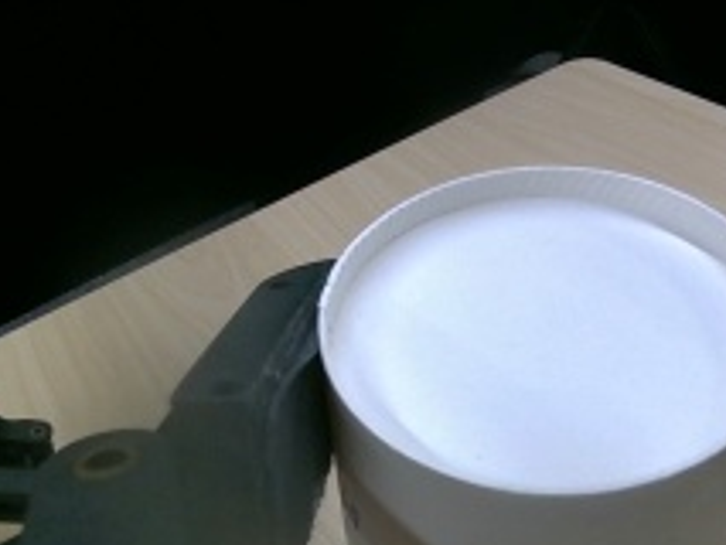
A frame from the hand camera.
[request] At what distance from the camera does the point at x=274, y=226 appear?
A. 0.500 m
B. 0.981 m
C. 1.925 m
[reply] A
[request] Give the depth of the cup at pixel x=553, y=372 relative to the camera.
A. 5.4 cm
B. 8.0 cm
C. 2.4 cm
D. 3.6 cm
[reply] B
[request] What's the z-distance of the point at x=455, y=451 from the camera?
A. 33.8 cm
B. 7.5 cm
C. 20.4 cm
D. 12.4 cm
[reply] B
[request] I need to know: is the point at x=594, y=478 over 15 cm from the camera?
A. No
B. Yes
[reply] A
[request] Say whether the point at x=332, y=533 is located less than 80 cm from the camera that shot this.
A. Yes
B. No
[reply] A
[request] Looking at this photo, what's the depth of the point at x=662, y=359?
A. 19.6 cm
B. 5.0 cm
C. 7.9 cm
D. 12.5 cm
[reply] C
